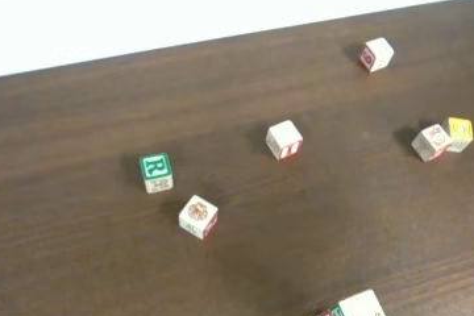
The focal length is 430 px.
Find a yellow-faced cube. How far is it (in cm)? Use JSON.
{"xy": [458, 127], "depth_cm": 53.9}
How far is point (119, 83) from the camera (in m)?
0.541
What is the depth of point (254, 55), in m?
0.590
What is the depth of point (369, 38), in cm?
63.3
